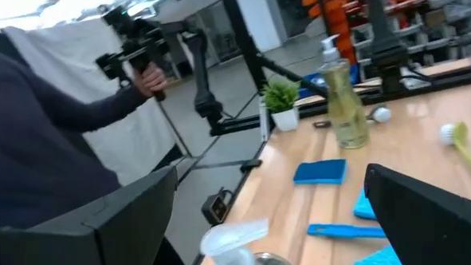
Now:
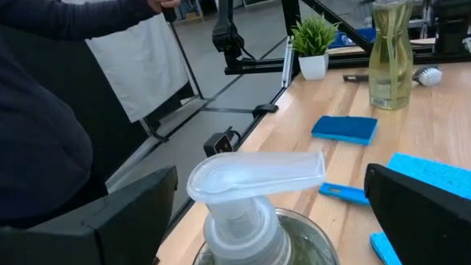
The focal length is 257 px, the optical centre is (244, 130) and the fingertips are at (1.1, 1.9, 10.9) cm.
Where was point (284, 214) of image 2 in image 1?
[270, 257]
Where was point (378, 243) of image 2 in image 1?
out of view
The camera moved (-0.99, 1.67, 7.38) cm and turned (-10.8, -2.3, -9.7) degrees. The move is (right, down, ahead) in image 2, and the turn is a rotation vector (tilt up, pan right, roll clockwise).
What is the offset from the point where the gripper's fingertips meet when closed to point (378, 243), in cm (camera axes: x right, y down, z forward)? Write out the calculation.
In image 1: out of view, so can't triangulate
Depth: about 28.0 cm
Right of the camera: about 14.8 cm
Down from the camera: about 12.4 cm
Offset = (right, down, depth) - fingertips = (14.8, 12.4, 28.0) - (1.1, 1.9, 10.9) = (13.7, 10.5, 17.1) cm
Between the fingers? no
